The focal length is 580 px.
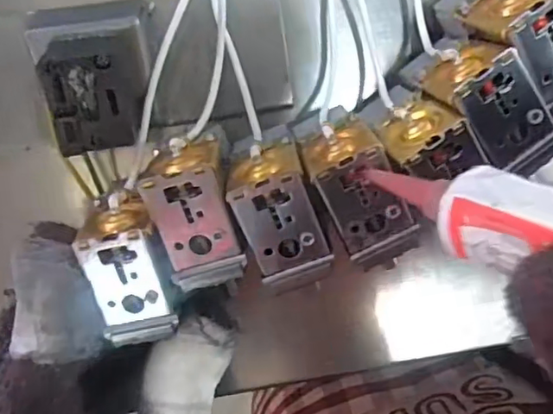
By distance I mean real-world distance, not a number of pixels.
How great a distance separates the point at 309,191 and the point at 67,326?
8.2cm

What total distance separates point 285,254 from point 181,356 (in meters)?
0.049

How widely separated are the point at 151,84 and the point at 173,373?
10.0 cm

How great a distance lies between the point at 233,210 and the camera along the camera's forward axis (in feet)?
0.567

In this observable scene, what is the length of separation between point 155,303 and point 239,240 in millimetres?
33

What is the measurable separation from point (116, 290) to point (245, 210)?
0.153 feet

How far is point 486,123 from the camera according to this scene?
0.176 meters

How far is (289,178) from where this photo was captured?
0.558 feet

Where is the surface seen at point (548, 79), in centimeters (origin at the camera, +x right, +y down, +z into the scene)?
(8.4, -3.9, 17.8)

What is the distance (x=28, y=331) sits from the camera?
6.70 inches

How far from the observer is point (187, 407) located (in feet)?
0.622

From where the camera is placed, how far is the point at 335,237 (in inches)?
7.09

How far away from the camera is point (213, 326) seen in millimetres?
190

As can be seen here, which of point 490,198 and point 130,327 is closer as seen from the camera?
point 490,198

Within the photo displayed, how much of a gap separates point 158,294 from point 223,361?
0.118 feet

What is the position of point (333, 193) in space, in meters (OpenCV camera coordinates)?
(0.017, -0.004, 0.174)

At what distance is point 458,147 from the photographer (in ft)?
0.572

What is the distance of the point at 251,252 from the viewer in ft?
0.587

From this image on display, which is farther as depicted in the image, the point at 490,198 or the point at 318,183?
the point at 318,183

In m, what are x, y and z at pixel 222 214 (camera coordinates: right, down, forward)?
(-0.016, 0.002, 0.174)

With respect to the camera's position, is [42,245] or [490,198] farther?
[42,245]
